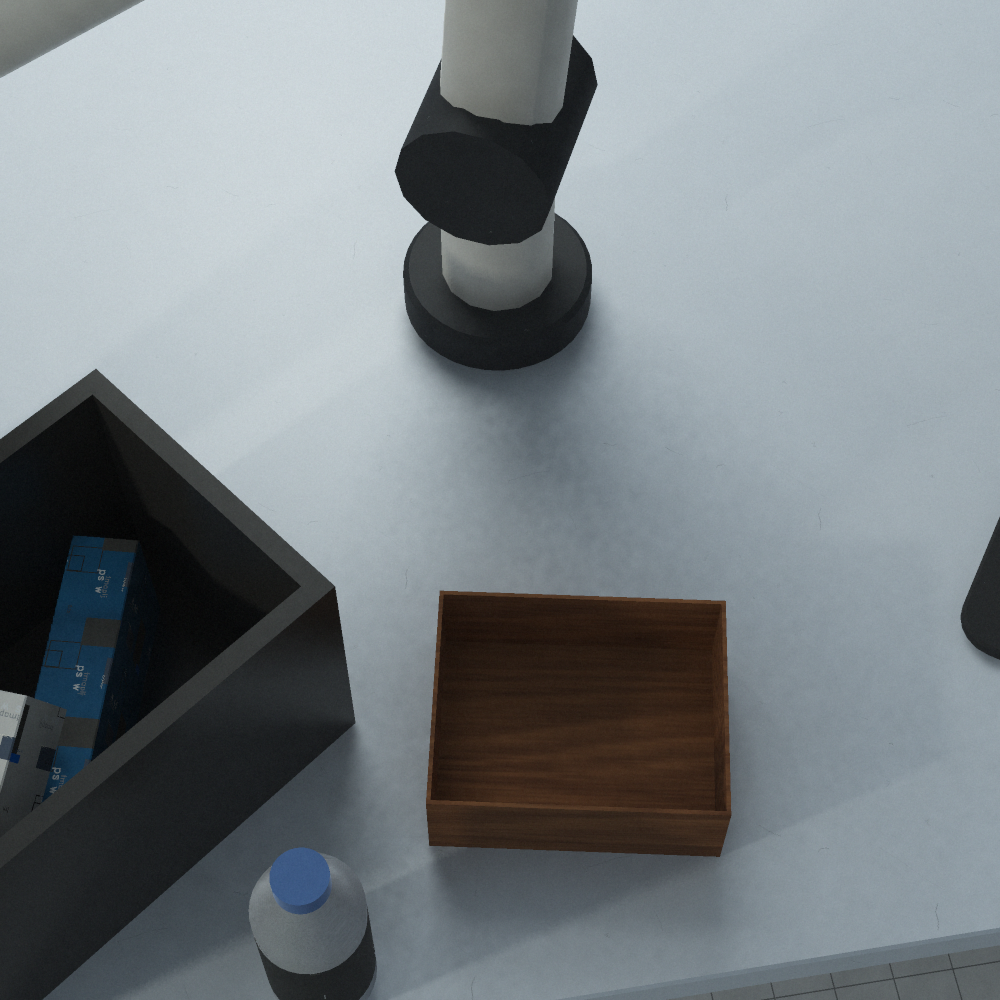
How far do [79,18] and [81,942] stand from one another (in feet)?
1.62

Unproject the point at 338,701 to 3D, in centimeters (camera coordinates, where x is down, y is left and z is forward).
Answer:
(11.7, 9.4, 110.3)

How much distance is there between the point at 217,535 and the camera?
1058 mm

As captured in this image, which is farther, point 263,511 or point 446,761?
point 263,511

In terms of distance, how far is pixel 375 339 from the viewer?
1295mm

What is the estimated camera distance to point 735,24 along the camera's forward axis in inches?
57.19

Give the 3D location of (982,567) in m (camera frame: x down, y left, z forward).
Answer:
(0.042, -0.303, 1.190)

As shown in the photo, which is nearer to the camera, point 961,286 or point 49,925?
point 49,925

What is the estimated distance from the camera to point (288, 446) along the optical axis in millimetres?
1249

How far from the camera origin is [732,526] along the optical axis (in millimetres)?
1217

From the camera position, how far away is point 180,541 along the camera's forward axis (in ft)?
3.70

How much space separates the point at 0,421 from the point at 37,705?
322 mm

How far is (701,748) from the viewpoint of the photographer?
1133mm

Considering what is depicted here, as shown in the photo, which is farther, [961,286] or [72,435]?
[961,286]

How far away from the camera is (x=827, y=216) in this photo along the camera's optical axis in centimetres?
135.3

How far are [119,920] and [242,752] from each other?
122 millimetres

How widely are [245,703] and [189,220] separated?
467mm

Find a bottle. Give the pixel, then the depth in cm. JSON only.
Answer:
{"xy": [313, 928], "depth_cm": 95.0}
